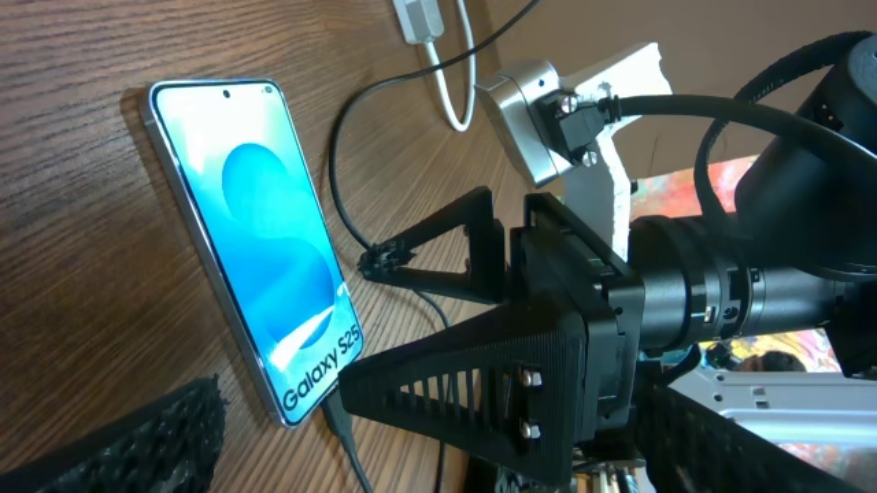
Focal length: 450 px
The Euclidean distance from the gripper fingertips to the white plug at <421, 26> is 36 centimetres.
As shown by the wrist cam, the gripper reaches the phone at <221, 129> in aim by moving up.
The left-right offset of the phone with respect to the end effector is 8 centimetres to the left.
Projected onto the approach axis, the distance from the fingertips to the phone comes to 10 centimetres.
